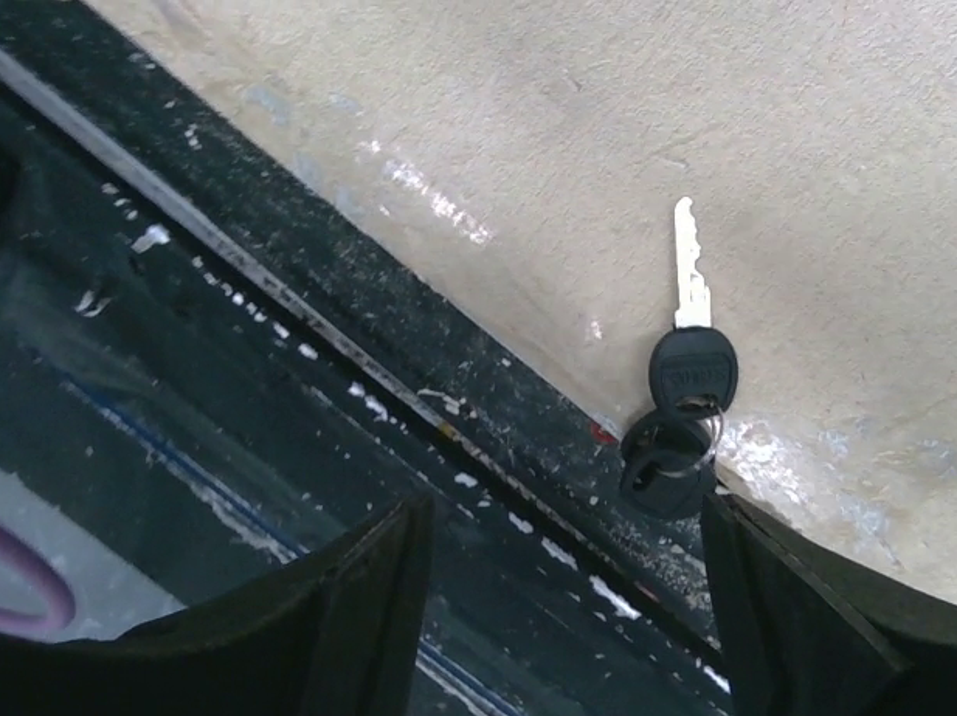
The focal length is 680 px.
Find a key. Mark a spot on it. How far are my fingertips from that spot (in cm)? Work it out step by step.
Where the fingertips would meet: at (569, 499), depth: about 14.8 cm
Key: at (690, 363), depth: about 17.0 cm
Ahead = object depth - fingertip depth = 17.0 - 14.8 = 2.2 cm
Right of the fingertips: about 3.0 cm
Down from the fingertips: about -3.0 cm
Straight-line distance = sqrt(ahead^2 + right^2 + down^2) = sqrt(2.2^2 + 3.0^2 + (-3.0)^2) = 4.8 cm
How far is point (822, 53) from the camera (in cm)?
14.5
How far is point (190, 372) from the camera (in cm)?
19.9
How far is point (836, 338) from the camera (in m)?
0.17
